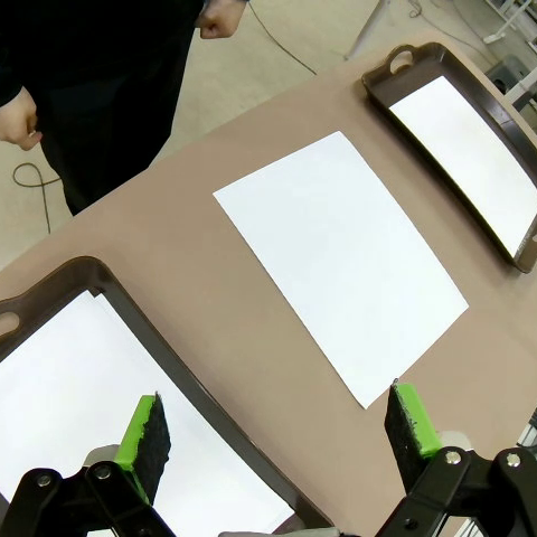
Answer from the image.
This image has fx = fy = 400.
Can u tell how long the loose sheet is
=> 11.6 in
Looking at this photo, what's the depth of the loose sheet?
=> 18.3 in
